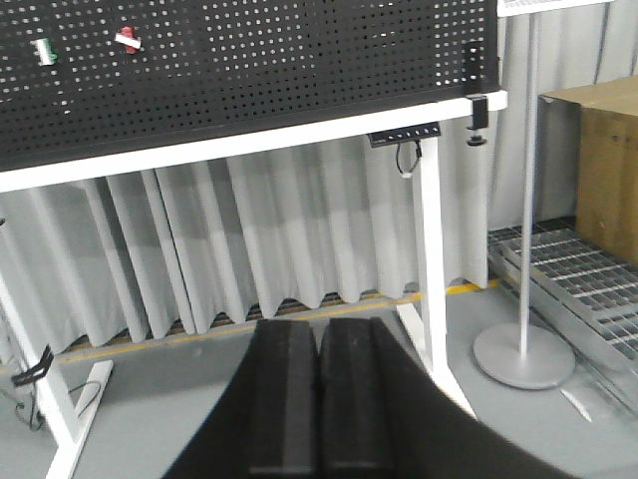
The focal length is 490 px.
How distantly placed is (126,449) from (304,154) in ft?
3.313

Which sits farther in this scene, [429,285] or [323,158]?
[323,158]

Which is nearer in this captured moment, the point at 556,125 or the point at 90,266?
the point at 90,266

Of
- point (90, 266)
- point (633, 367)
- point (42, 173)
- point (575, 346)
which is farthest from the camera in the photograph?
point (90, 266)

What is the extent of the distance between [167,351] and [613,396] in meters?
1.370

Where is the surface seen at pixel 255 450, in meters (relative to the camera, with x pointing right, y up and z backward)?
(-0.009, -0.033, -0.072)

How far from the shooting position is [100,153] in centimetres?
84.7

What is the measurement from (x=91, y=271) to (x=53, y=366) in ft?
1.441

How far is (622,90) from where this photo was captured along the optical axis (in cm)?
164.5

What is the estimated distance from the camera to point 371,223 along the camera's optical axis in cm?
175.5

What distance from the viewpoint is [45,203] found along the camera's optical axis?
5.164 feet

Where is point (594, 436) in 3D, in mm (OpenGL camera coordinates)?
(669, -513, -1201)

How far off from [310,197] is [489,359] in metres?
0.761

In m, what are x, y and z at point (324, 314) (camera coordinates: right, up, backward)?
(0.025, -0.333, -1.810)

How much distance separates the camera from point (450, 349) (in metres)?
1.572

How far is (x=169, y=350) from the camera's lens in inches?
68.69

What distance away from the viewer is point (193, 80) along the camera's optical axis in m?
0.821

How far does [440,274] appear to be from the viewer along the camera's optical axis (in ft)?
4.309

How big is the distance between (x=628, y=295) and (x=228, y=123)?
3.951 ft

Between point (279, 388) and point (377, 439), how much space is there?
20mm

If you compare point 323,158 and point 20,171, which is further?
point 323,158

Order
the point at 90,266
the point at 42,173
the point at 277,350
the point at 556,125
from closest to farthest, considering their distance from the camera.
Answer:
the point at 277,350
the point at 42,173
the point at 90,266
the point at 556,125

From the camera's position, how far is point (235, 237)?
1.703 metres
